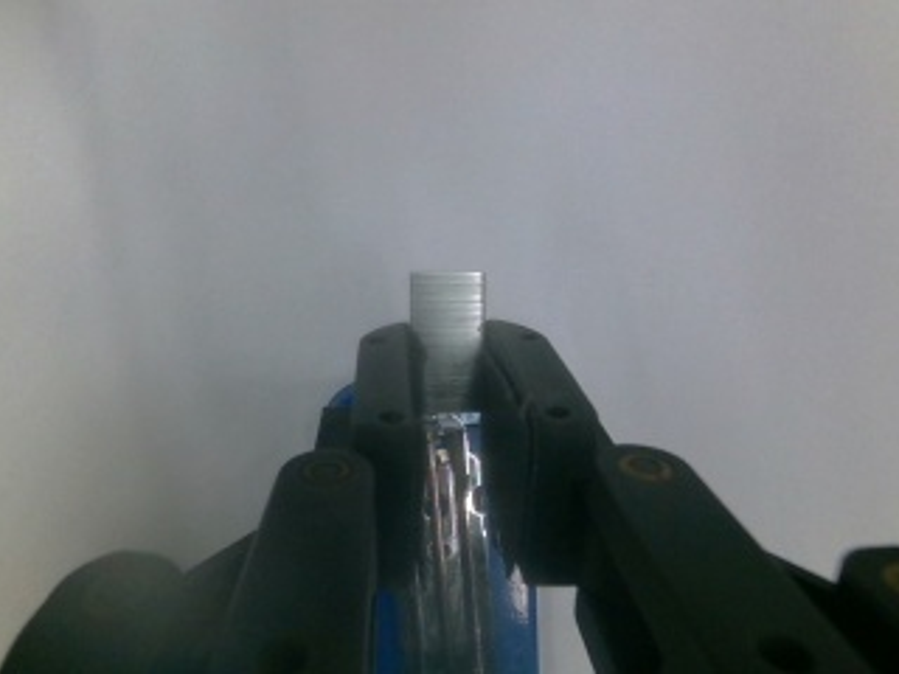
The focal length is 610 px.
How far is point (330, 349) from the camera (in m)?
0.18
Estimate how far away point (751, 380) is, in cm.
18.5
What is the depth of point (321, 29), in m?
0.18
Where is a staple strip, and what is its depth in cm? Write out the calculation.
Pixel: (445, 321)
Endpoints: (448, 273), (448, 411)
Span in the image = 411 − 273 = 138 px
Real span ≈ 2.4 cm
Distance from the camera = focal length × real span ÷ span in the image = 610 × 2.4 ÷ 138 = 10.6 cm
